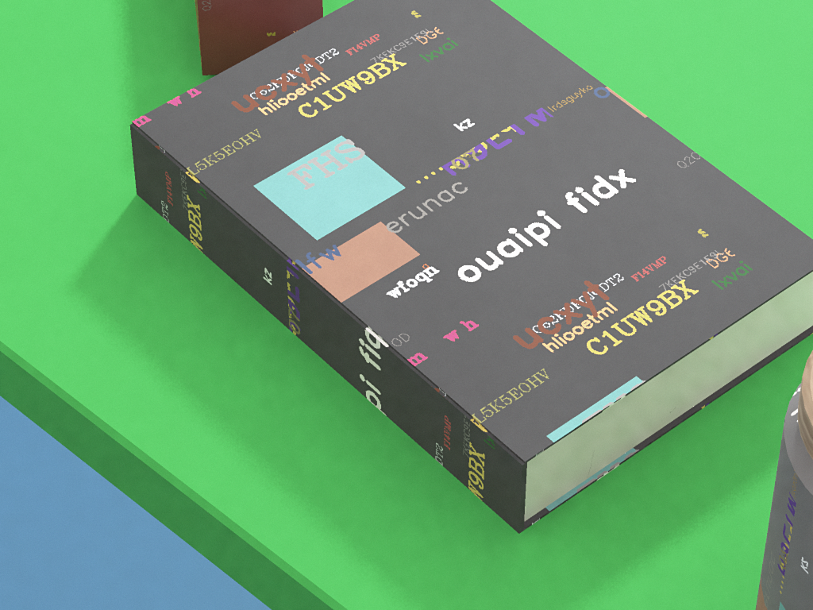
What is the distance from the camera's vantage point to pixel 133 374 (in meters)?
0.918

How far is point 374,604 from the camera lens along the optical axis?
853mm

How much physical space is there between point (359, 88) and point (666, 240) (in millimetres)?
127

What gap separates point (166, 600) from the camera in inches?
67.81

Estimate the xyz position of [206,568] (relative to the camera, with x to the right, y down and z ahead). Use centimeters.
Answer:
(-12.6, 16.6, 174.0)

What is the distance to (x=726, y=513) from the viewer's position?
2.880 ft

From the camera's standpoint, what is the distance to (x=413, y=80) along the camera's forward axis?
96.8 centimetres

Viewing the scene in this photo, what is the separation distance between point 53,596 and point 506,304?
88.8 cm

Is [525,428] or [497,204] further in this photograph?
[497,204]

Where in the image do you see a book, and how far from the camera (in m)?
[479,240], 0.914 m

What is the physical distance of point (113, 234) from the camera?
96.4 centimetres

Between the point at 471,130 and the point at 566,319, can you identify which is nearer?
the point at 566,319

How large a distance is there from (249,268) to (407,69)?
9.7cm

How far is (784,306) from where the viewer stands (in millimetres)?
911

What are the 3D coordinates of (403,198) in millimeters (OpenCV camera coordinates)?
(-1, -36, 927)

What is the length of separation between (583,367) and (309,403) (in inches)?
3.78

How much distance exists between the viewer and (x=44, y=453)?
1805 mm
